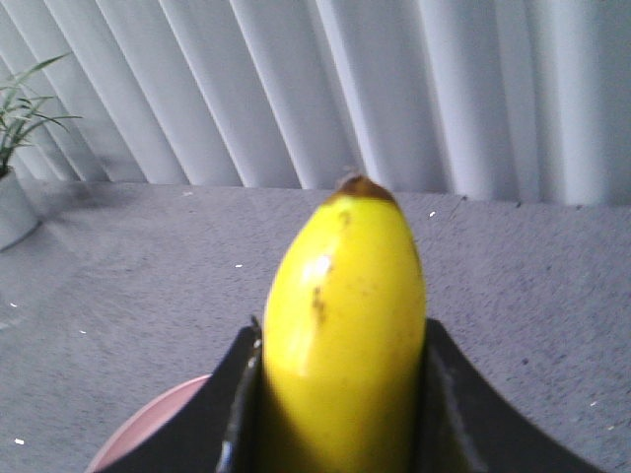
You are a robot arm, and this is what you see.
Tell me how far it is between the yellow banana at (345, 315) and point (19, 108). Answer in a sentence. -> The segment joining the yellow banana at (345, 315) and point (19, 108) has a length of 125.7 cm.
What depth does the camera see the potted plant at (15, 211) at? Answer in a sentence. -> Relative to the camera, the potted plant at (15, 211) sits at a depth of 104.3 cm.
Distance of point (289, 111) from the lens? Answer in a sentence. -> The z-distance from the camera to point (289, 111) is 71.9 cm.
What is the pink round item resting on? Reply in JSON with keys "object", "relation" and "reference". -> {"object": "pink round item", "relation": "on", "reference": "grey speckled surface"}
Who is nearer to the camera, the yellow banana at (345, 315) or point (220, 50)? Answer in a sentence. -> Checking the yellow banana at (345, 315) against point (220, 50), the one with less depth is the yellow banana at (345, 315).
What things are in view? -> Yellow fruit-like object, black gripper fingers, pink round dish, potted plant, grey surface, pale pleated backdrop
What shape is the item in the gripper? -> It looks like a long, rounded oval with a narrower tip.
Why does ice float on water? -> Ice floats because it is less dense than liquid water.
